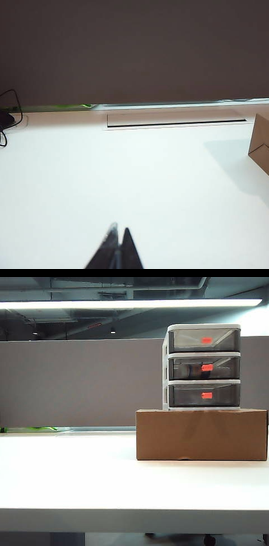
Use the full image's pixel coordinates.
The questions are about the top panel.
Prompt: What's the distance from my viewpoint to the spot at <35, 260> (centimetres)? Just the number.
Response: 30

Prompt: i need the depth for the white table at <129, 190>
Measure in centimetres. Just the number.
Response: 41

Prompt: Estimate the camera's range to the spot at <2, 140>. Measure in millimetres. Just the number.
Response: 589

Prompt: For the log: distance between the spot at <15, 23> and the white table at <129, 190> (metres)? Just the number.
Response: 0.52

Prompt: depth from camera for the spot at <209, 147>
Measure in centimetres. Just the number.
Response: 54

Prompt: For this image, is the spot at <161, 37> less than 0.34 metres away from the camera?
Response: no

